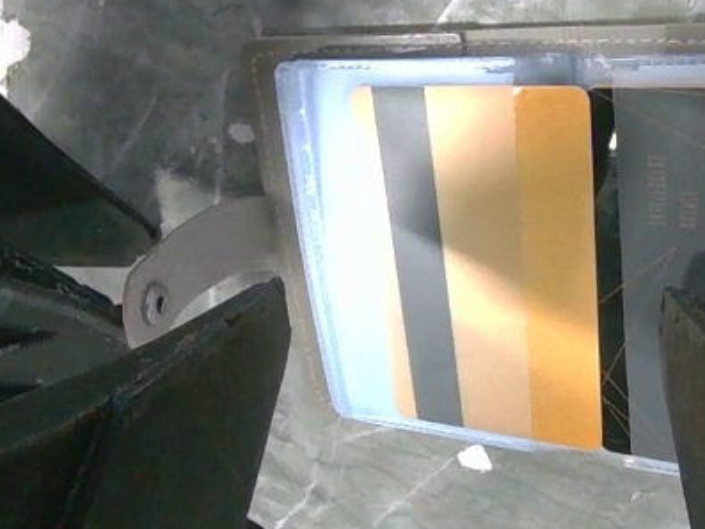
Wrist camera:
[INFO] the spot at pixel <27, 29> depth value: 23.1 centimeters
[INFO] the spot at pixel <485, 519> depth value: 21.9 centimeters
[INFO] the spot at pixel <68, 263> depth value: 23.2 centimeters
